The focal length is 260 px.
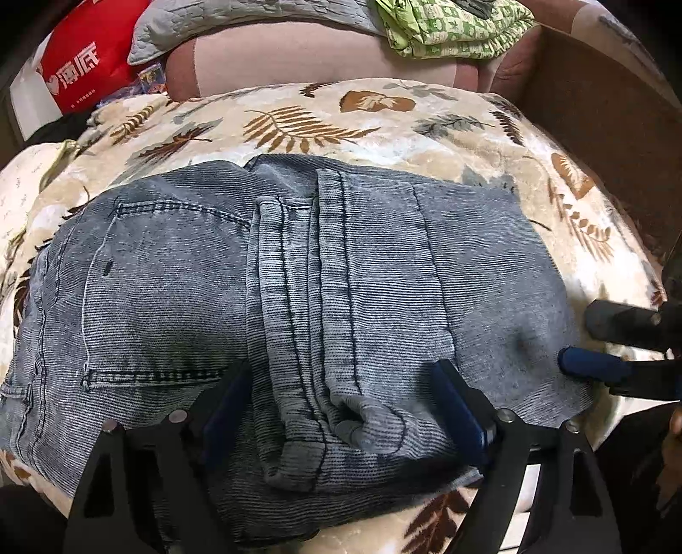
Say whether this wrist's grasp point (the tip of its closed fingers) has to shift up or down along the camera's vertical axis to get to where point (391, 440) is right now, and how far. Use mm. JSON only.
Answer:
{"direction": "down", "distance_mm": 22}

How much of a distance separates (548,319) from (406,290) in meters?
0.109

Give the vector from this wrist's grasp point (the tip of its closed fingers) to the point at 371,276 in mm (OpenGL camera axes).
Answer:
(15, 43, 4)

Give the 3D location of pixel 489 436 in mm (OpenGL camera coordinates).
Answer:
(48, -46, -65)

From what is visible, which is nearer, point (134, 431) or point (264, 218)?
point (134, 431)

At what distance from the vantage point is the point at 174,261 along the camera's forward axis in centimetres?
11.8

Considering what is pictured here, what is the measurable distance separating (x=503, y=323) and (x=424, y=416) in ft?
0.235

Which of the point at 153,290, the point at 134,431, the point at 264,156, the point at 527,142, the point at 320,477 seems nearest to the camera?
the point at 134,431

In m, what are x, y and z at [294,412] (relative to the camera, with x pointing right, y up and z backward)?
(-0.019, -0.051, -0.102)

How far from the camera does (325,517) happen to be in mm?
80

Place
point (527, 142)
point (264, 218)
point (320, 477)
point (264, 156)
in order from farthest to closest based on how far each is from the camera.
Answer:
point (527, 142) → point (264, 156) → point (264, 218) → point (320, 477)

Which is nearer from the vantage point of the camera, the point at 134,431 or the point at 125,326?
the point at 134,431

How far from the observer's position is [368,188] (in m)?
0.156

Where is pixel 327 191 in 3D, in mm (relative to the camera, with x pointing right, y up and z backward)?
(-7, 61, -149)

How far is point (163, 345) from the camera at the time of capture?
10.0 centimetres

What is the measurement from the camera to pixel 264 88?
0.378 meters

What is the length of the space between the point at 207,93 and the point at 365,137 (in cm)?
45.3

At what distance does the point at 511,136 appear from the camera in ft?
1.072

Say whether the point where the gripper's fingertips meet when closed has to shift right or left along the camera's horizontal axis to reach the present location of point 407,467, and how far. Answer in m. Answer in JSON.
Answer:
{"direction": "right", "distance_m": 0.029}

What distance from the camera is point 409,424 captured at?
0.301 feet

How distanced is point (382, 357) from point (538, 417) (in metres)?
0.100

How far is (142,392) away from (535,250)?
0.262 m

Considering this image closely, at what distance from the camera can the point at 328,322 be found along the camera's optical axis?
11.4cm

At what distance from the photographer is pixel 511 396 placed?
11.1 centimetres

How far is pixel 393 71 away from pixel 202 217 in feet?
1.958

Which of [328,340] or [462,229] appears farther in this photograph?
[462,229]

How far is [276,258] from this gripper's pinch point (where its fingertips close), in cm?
6.2
